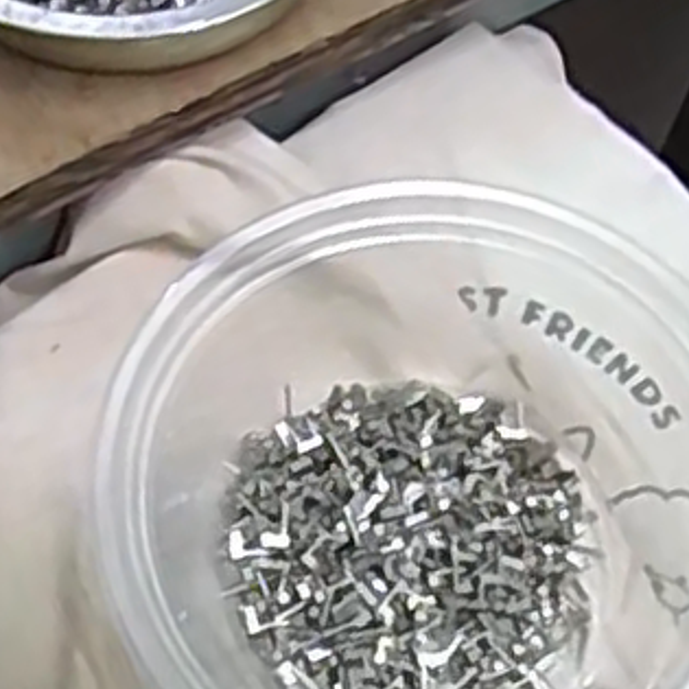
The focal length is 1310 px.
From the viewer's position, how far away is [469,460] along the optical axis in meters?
0.313

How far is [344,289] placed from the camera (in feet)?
1.099

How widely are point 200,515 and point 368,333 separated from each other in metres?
0.064

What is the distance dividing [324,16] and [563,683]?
17.8cm

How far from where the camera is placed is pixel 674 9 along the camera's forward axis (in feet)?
2.270

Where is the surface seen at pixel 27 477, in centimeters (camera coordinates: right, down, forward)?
(-7.5, 3.1, 30.8)

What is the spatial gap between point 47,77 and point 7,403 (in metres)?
0.085

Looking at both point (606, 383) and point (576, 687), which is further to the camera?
point (606, 383)

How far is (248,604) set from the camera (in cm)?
29.6

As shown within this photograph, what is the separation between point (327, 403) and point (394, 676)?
2.64 inches

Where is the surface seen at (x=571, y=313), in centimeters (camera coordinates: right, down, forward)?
(6.0, -0.8, 34.6)

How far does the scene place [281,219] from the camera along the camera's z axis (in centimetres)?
28.5

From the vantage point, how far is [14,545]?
0.299 m

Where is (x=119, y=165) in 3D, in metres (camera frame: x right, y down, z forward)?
(-0.058, -0.046, 0.333)

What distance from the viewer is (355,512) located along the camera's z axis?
304mm

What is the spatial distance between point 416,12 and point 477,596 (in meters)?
0.159

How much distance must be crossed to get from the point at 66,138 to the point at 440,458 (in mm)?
121

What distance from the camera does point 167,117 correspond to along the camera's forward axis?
1.089 feet

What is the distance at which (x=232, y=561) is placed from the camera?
298 millimetres
